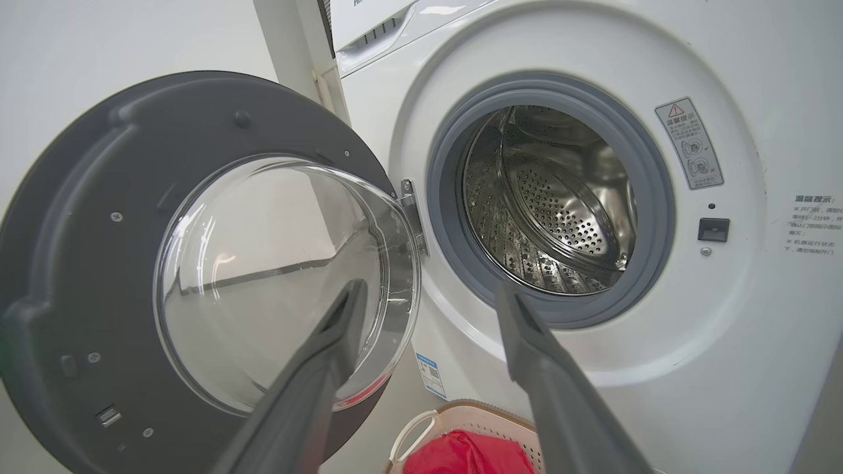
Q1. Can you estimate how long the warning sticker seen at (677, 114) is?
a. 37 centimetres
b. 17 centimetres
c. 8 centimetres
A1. c

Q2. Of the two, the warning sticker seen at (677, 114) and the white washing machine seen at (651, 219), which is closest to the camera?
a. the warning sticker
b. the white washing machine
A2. a

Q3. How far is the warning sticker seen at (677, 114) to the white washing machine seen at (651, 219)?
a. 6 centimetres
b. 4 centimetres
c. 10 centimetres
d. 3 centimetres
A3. c

